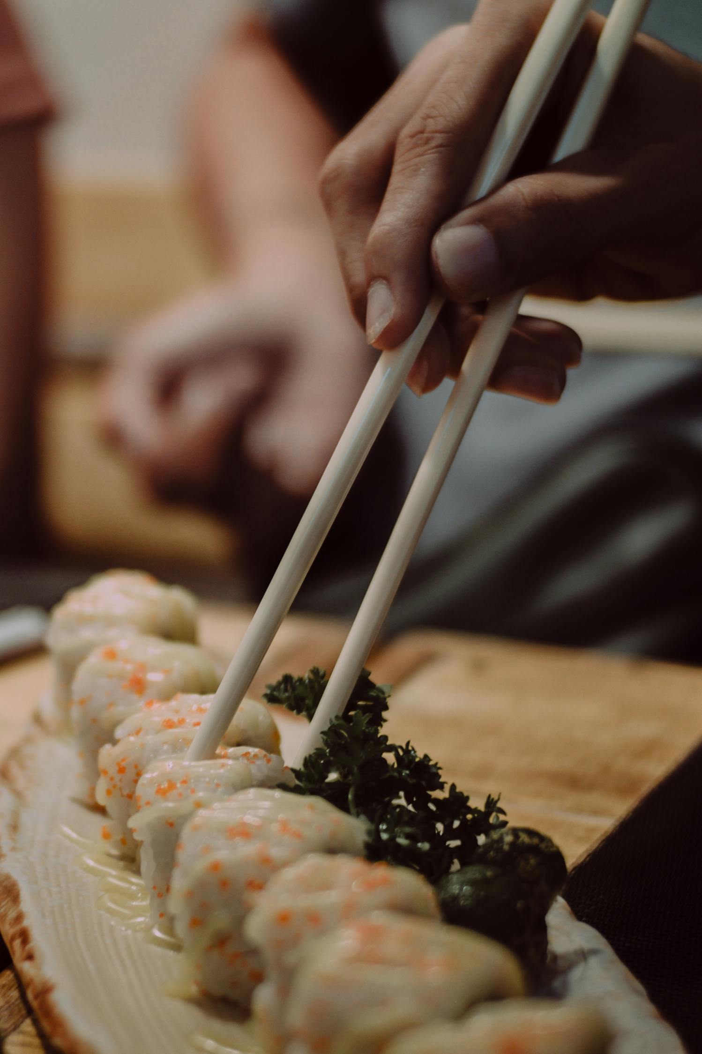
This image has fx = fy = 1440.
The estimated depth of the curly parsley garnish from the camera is 14.0 inches.
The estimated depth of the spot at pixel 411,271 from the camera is 14.8 inches.
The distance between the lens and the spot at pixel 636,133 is 16.0 inches.
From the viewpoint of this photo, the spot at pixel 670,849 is 16.5 inches away.
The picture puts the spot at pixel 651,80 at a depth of 16.2 inches.
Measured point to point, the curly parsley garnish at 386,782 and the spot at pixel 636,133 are 7.7 inches apart.
